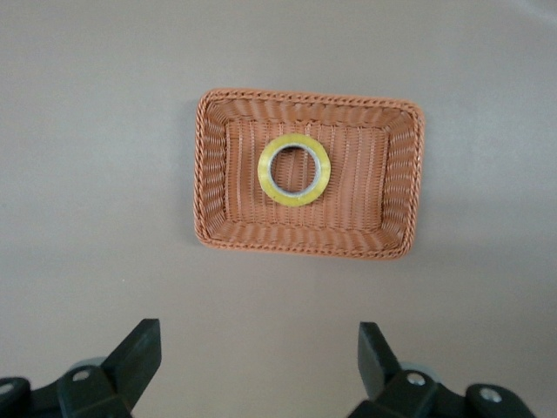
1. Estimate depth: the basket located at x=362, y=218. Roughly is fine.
about 58 cm
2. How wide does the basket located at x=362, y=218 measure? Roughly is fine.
about 34 cm
